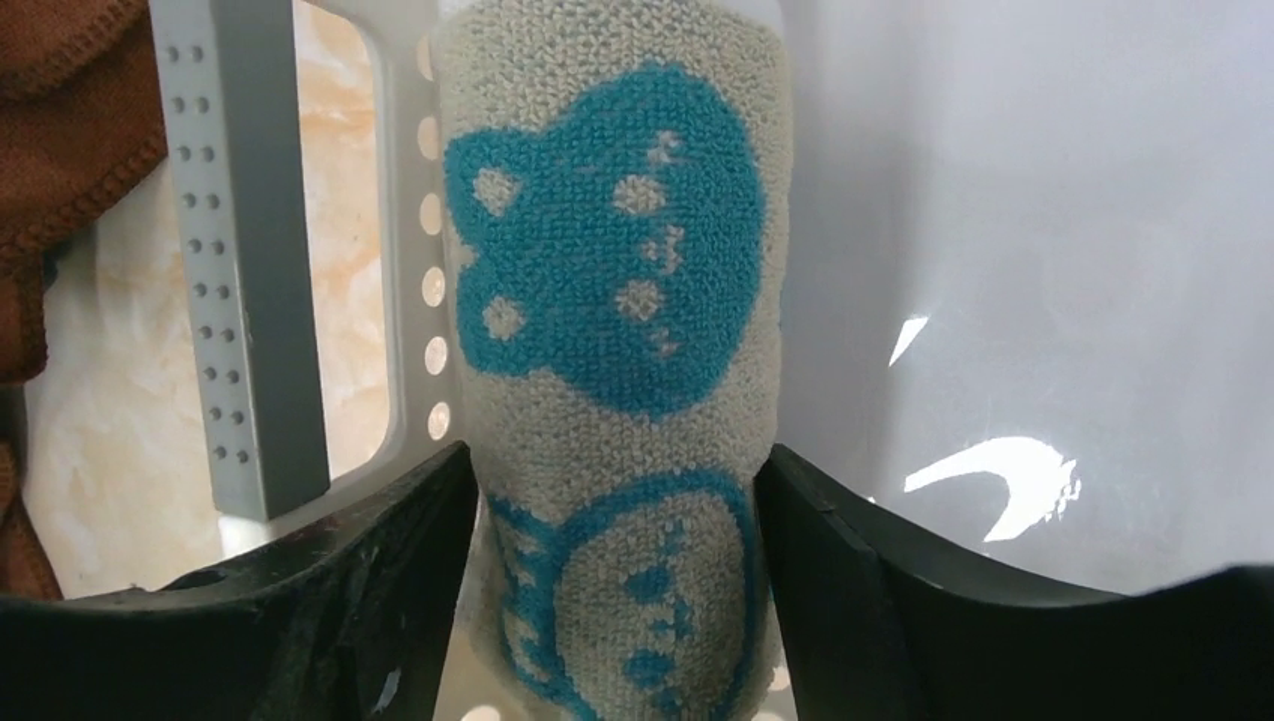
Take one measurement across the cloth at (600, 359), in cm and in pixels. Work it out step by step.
Real size ≈ 5.5 cm
Endpoints: (461, 359), (778, 359)
Size in pixels = 778 - 461 = 317 px
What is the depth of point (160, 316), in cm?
20.6
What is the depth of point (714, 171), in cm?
10.0
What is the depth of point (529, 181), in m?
0.10
